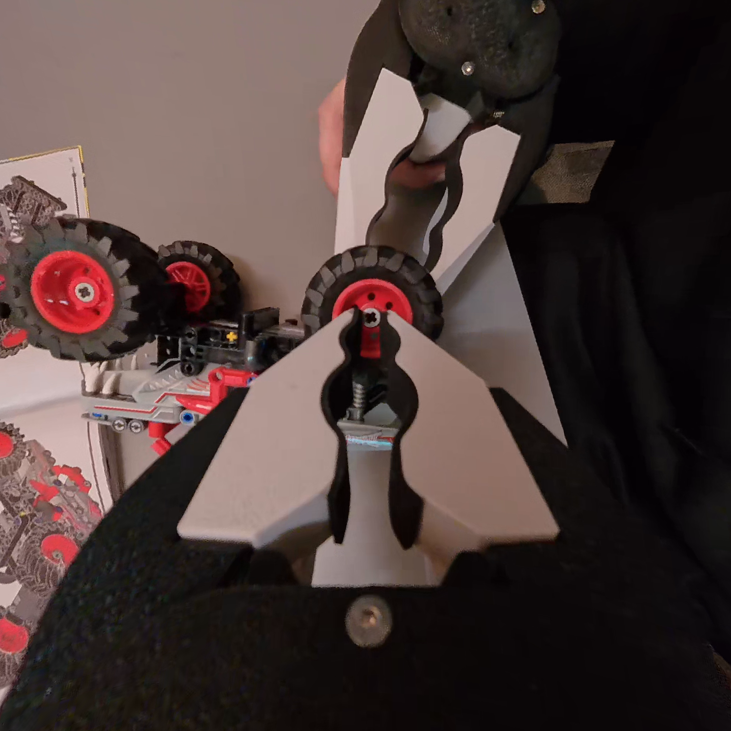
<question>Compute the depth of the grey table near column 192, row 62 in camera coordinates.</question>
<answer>Around 303 mm</answer>
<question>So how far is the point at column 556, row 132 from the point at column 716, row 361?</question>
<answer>Around 237 mm</answer>
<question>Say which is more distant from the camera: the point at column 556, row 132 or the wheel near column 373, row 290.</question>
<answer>The point at column 556, row 132</answer>
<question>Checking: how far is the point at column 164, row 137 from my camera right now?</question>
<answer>Around 289 mm</answer>
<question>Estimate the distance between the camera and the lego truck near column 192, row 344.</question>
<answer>Around 180 mm</answer>
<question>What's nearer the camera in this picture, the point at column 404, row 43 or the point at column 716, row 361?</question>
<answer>The point at column 404, row 43</answer>
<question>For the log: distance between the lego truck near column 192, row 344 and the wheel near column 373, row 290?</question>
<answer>Around 92 mm</answer>
